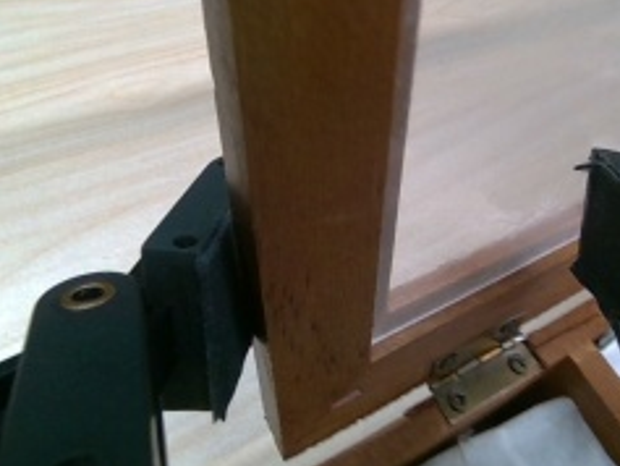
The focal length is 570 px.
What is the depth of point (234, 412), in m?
0.149
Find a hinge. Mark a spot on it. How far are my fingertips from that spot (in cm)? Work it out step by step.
Where the fingertips would meet: at (432, 200), depth: about 11.4 cm
Hinge: at (490, 365), depth: about 11.8 cm
Forward = object depth - fingertip depth = 11.8 - 11.4 = 0.4 cm
Right of the fingertips: about 1.2 cm
Down from the fingertips: about 3.5 cm
Straight-line distance = sqrt(forward^2 + right^2 + down^2) = sqrt(0.4^2 + 1.2^2 + 3.5^2) = 3.7 cm
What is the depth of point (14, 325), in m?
0.152
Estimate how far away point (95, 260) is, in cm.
16.8
